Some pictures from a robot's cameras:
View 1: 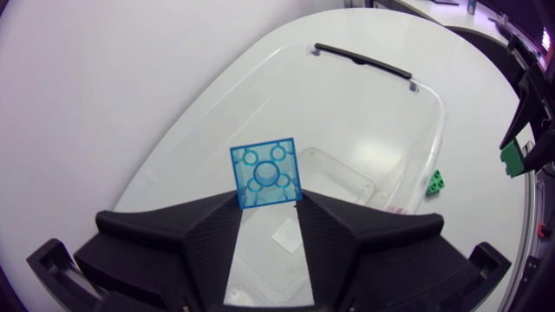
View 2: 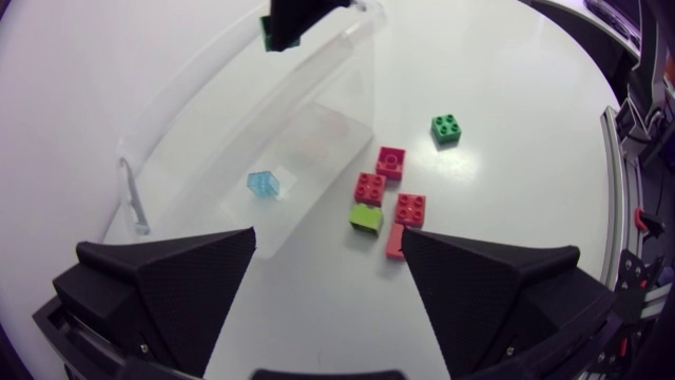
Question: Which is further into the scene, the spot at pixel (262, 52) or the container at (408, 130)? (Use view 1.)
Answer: The spot at pixel (262, 52)

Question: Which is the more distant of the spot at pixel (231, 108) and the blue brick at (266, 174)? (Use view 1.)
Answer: The spot at pixel (231, 108)

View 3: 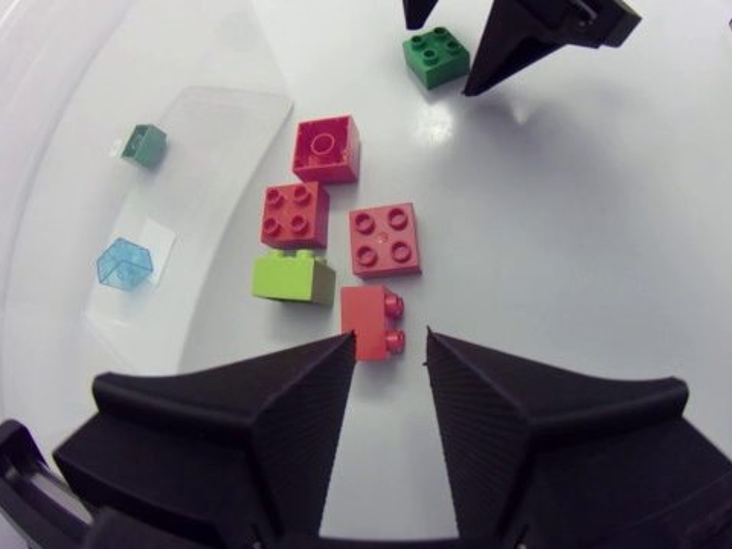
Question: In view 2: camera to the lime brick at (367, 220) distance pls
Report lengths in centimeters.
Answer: 23.8 cm

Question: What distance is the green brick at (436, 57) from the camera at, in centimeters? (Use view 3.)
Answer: 17.0 cm

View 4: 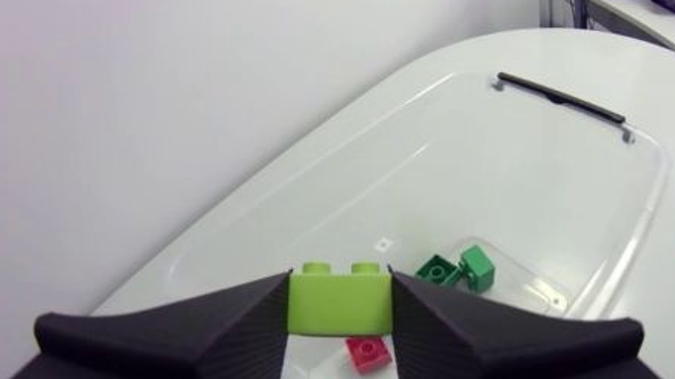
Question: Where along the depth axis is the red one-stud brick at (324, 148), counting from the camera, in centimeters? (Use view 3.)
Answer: 18.3 cm

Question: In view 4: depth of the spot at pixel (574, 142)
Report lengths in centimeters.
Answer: 40.4 cm

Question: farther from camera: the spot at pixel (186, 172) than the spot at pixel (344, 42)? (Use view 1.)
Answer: Nope

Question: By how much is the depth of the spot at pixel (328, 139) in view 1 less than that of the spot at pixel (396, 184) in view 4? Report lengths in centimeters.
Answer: 11.7 cm

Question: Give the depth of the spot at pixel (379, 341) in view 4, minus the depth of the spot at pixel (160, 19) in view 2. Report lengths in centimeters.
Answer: -8.0 cm

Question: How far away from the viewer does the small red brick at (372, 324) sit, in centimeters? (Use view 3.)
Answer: 14.4 cm

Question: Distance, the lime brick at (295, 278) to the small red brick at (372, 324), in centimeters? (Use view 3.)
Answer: 4.2 cm

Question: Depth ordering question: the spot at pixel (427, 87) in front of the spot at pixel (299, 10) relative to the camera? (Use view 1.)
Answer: Yep

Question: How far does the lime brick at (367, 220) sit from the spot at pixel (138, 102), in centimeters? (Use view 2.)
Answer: 55.0 cm

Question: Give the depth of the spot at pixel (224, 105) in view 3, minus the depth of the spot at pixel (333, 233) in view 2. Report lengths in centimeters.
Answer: -11.5 cm

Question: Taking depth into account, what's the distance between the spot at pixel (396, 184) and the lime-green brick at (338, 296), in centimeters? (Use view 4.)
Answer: 35.4 cm

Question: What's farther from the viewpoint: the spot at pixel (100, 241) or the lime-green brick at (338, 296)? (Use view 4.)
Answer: The spot at pixel (100, 241)

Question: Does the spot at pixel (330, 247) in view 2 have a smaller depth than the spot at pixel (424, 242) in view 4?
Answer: Yep

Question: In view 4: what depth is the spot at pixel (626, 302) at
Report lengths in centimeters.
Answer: 23.6 cm

